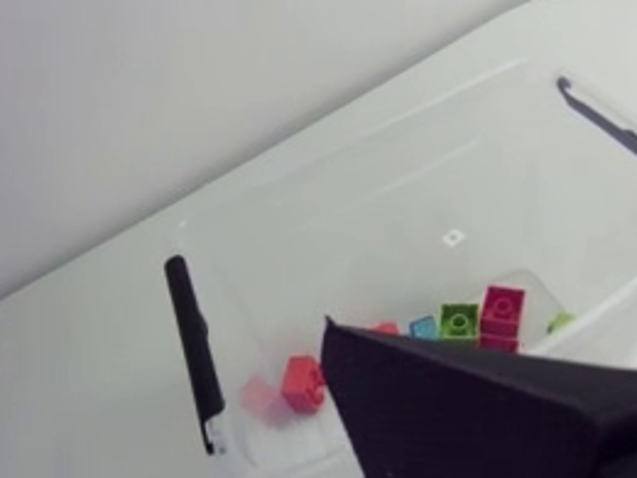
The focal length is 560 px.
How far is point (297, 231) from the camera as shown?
35.3 cm

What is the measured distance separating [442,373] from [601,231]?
44.8 cm

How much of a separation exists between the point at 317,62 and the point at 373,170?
1.143ft

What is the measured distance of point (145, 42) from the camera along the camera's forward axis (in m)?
0.525

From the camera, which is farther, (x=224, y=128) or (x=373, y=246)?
(x=224, y=128)

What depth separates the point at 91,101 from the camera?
0.526 m

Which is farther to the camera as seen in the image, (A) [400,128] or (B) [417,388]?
(A) [400,128]

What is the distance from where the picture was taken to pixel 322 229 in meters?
0.359

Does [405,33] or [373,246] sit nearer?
[373,246]

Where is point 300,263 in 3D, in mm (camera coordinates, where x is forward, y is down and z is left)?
(367, 16, 12)

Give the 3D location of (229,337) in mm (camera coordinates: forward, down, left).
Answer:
(321, 58, 51)

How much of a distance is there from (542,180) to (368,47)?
364 mm

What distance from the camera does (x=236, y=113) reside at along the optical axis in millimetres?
631

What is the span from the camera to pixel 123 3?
490mm

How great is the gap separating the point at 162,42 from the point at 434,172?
13.02 inches

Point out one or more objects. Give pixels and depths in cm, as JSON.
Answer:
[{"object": "red brick", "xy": [300, 383], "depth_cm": 39.8}, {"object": "container", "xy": [611, 197], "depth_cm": 34.8}]

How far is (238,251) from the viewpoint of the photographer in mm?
343

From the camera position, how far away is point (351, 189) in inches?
13.89
